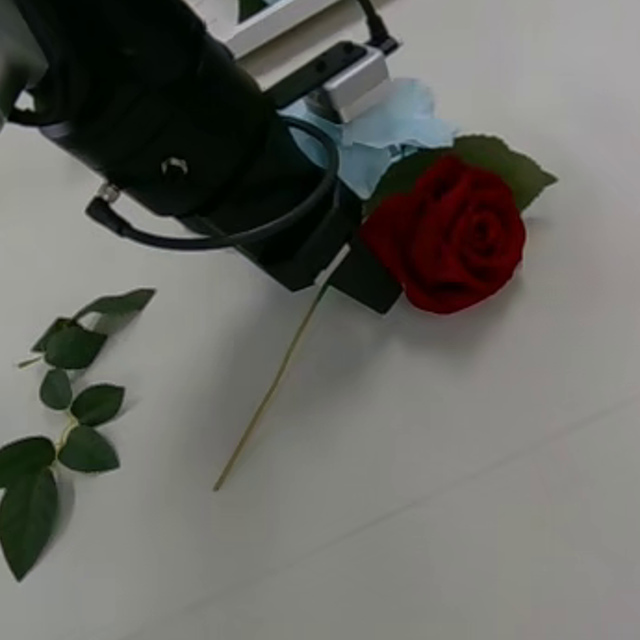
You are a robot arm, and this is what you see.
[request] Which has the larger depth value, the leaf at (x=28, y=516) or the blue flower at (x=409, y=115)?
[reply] The leaf is the more distant one.
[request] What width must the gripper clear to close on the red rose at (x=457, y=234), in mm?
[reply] Best guess: 80 millimeters.
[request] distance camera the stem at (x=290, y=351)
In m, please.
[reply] Close to 0.489 meters.
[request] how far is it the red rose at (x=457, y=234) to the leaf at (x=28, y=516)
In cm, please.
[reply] Straight line: 33.9 centimeters.
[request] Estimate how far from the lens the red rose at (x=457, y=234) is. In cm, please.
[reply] Roughly 40.1 centimeters from the viewpoint.
